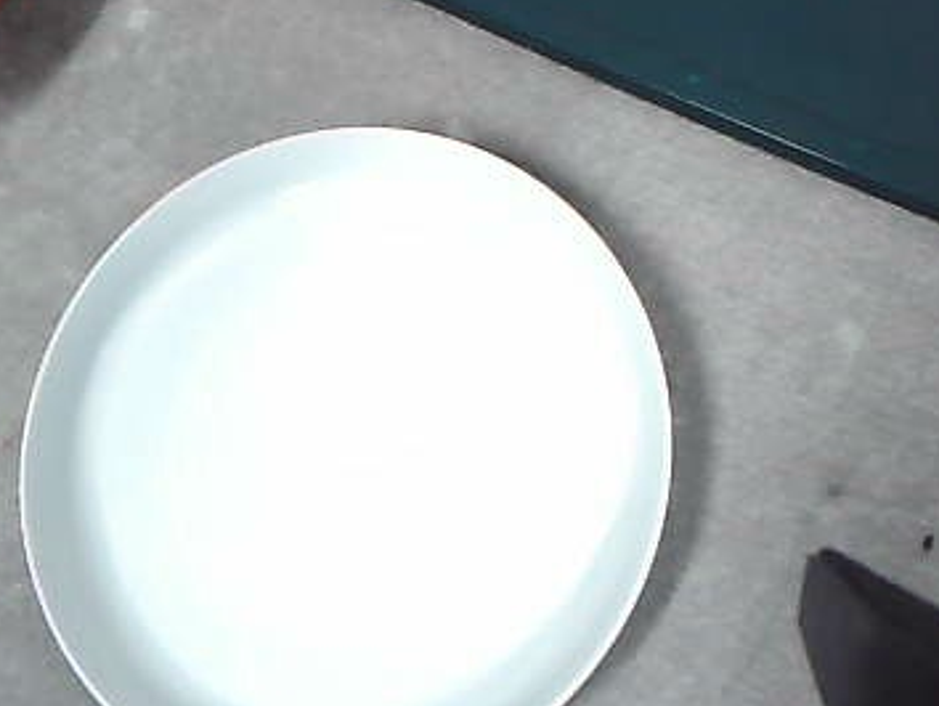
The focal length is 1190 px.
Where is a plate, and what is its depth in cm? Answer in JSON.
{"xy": [348, 433], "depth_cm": 34.1}
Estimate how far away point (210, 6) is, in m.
0.405
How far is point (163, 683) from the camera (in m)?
0.329
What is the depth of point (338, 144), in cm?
35.6
